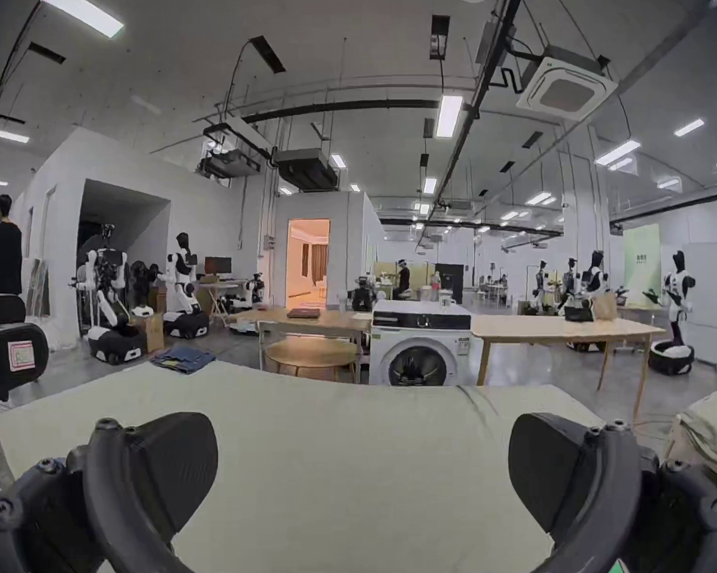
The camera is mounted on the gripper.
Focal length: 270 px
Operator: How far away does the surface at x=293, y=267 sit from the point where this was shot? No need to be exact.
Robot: The camera is 695 cm from the surface at x=293, y=267.
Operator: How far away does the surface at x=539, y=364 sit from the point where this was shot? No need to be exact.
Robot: The camera is 289 cm from the surface at x=539, y=364.
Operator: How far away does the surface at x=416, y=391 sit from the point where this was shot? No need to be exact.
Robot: The camera is 105 cm from the surface at x=416, y=391.
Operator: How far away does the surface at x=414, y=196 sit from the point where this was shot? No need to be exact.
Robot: The camera is 875 cm from the surface at x=414, y=196.
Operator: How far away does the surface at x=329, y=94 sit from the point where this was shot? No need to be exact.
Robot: The camera is 498 cm from the surface at x=329, y=94.
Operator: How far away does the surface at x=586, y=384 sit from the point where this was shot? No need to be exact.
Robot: The camera is 201 cm from the surface at x=586, y=384.
